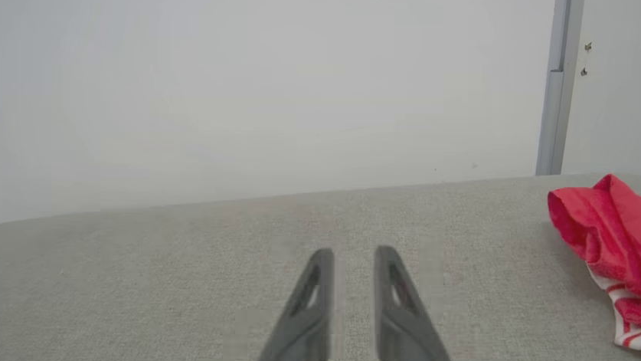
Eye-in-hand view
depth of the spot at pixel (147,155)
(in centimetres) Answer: 69.0 centimetres
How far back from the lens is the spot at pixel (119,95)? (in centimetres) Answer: 64.8 centimetres
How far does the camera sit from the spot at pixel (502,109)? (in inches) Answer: 23.2 inches
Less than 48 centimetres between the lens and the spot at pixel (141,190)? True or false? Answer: false
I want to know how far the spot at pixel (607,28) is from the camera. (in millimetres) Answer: 552 millimetres
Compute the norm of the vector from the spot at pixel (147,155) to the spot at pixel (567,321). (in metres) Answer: 0.668 metres
